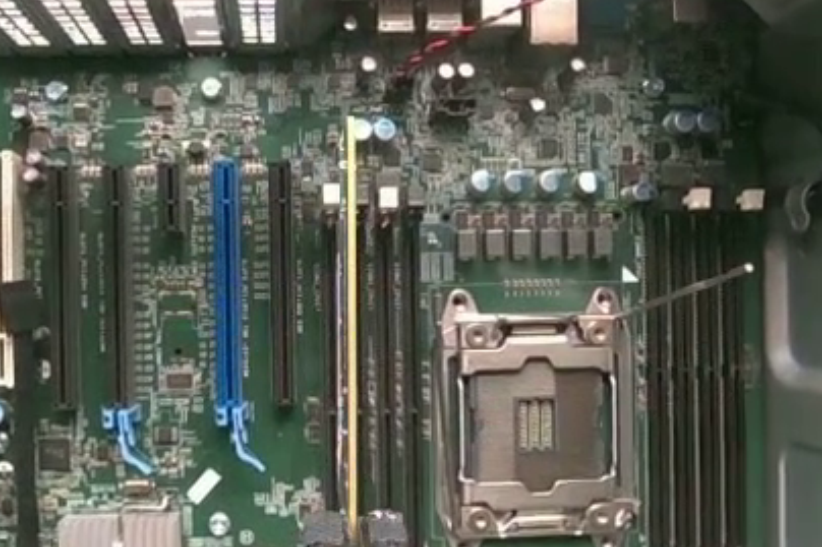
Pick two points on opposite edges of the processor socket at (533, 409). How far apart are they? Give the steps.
True size ≈ 8.4 cm
Edges: (530, 315), (538, 535)
Size in pixels = sqrt((538 - 530)^2 + (535 - 315)^2) = 220 px
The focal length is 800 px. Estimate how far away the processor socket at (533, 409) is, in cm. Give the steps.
Distance from the camera = focal length * true size / size in pixels = 800 * 8.4 / 220 = 30.5 cm
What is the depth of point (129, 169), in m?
0.305
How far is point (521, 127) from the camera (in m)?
0.312
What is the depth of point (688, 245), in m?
0.312
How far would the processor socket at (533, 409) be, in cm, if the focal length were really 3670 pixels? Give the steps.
Distance from the camera = focal length * true size / size in pixels = 3670 * 8.4 / 220 = 140.1 cm
